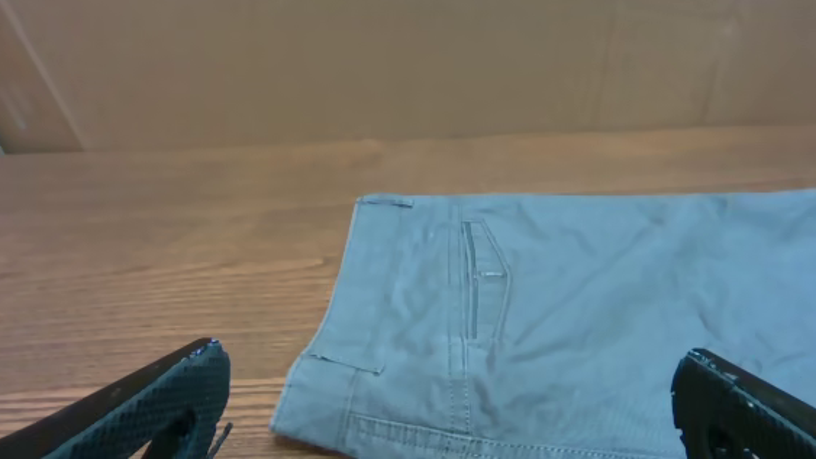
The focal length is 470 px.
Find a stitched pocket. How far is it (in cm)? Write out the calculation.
Position in the image: (487, 278)
Opposite edges: (464, 280), (509, 279)
Size in the image = sqrt((509 - 464)^2 + (280 - 279)^2) = 45 px
Physical size ≈ 3.2 cm
Depth = focal length * physical size / size in the image = 470 * 3.2 / 45 = 33.4 cm
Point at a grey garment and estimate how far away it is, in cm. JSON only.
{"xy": [522, 309], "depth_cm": 30.7}
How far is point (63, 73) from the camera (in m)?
0.544
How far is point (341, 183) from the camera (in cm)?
50.8
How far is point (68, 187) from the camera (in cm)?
51.7
